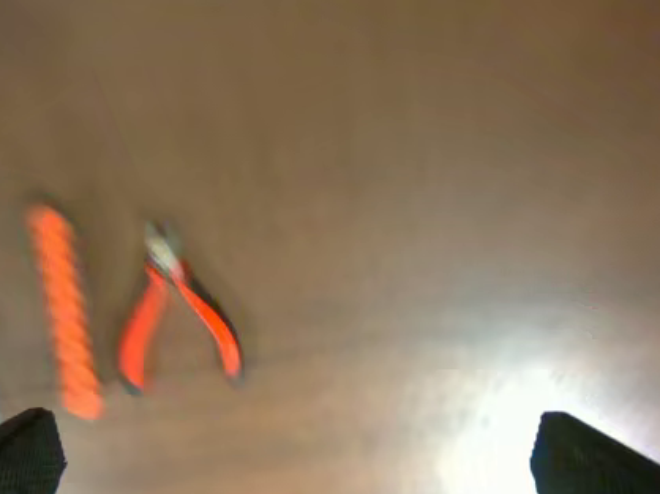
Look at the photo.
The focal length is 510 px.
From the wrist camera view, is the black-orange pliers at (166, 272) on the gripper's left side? yes
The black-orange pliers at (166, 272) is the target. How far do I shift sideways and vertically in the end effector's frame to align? The gripper should go 76 millimetres to the left and 70 millimetres down.
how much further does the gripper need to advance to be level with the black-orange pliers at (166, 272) The black-orange pliers at (166, 272): 201 millimetres.
